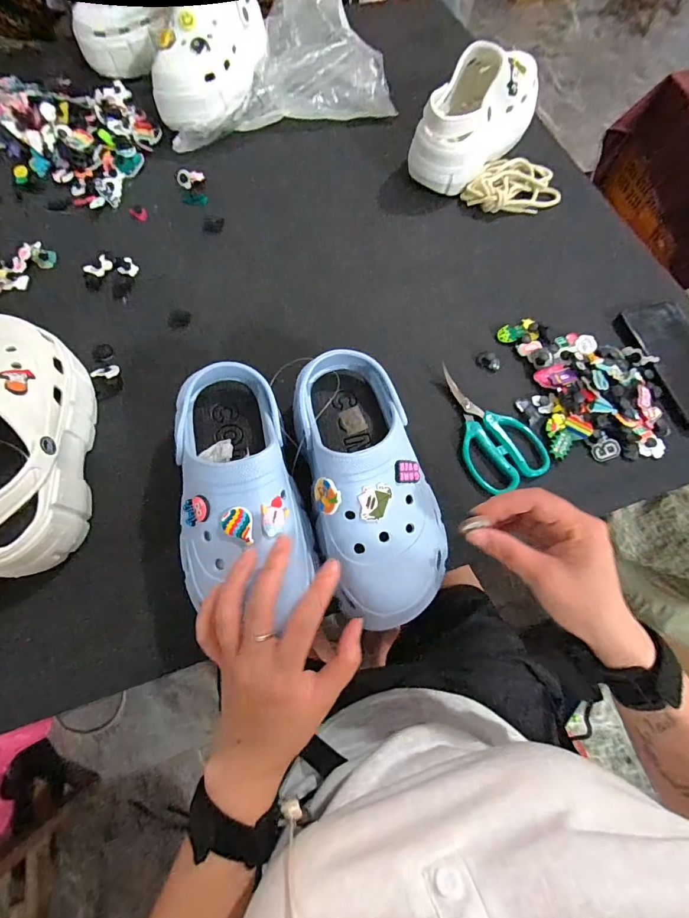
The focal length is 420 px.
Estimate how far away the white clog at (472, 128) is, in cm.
57.6
